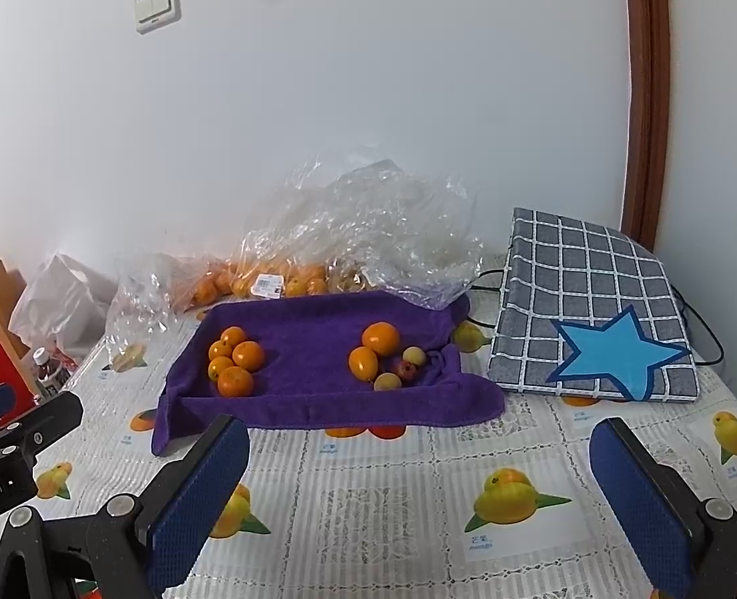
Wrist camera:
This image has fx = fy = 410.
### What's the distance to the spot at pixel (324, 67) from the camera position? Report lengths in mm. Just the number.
568

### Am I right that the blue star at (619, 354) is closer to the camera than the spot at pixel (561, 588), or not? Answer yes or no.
No

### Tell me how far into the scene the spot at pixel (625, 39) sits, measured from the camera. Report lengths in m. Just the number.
0.486

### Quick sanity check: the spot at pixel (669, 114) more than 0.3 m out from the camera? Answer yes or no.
Yes

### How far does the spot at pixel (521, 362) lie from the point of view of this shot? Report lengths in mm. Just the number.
406

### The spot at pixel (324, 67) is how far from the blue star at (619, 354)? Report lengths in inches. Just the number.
22.7

